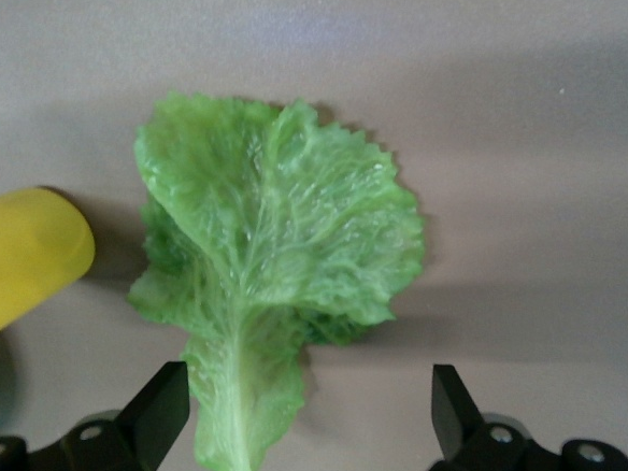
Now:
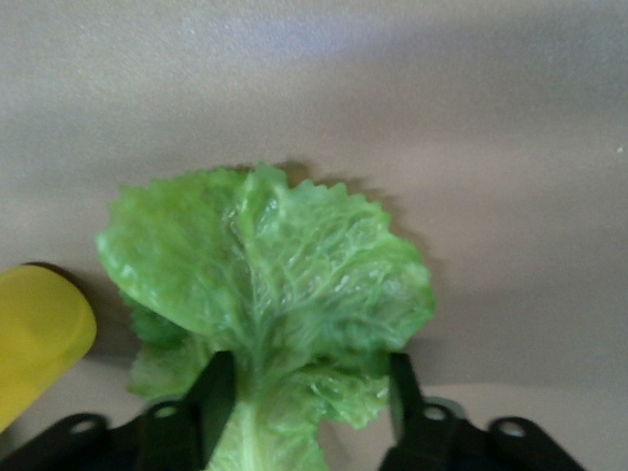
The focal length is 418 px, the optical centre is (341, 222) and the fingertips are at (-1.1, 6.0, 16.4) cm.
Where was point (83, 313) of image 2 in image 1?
[84, 235]
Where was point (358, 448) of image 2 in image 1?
[328, 378]
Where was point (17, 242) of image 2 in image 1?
[28, 167]
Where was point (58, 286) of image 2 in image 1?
[64, 208]
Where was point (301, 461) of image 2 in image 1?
[281, 377]
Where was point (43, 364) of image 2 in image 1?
[45, 270]
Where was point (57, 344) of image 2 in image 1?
[60, 256]
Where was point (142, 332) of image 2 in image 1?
[150, 253]
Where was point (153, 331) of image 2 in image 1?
[160, 254]
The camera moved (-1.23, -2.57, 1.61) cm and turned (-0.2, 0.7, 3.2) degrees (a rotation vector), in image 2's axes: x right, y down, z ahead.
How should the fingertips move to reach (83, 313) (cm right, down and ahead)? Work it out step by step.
Match in image 1: (84, 235)
Lens distortion: small
Without the rotation = (84, 235) rotated by (0.2, -0.7, -3.2) degrees = (78, 248)
Shift in y = 248 - 313 = -65 px
Pixels from centre = 248 - 222 = 26 px
Depth = (focal length * move down - pixels from centre * move ahead) / shift = (418 * (-2.57) - 26 * 1.61) / (-65) = (-1074.26 - 41.86) / (-65) = -1116.12 / (-65) = 17.2 cm
Right of the camera ≈ -10.8 cm
Down from the camera ≈ 3.8 cm
Offset = (right, down, depth) - fingertips = (-10.8, 3.8, 17.2) - (-1.1, 6.0, 16.4) = (-9.7, -2.2, 0.8) cm
Between the fingers? no
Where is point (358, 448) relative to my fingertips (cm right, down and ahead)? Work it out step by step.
Match in image 1: (328, 378)
Lens distortion: small
Without the rotation = (328, 378) rotated by (0.2, -0.7, -3.2) degrees = (332, 377)
Shift in y = 377 - 448 = -71 px
Pixels from centre = 377 - 222 = 155 px
Depth = (focal length * move down - pixels from centre * move ahead) / shift = (418 * (-2.57) - 155 * 1.61) / (-71) = (-1074.26 - 249.55) / (-71) = -1323.81 / (-71) = 18.6 cm
Right of the camera = (x - centre x) * depth / focal length = (358 - 341) * 18.6 / 418 = 0.8 cm
Down from the camera = (y - centre y) * depth / focal length = (448 - 222) * 18.6 / 418 = 10.1 cm
Offset = (right, down, depth) - fingertips = (0.8, 10.1, 18.6) - (-1.1, 6.0, 16.4) = (1.9, 4.1, 2.2) cm
Between the fingers? no
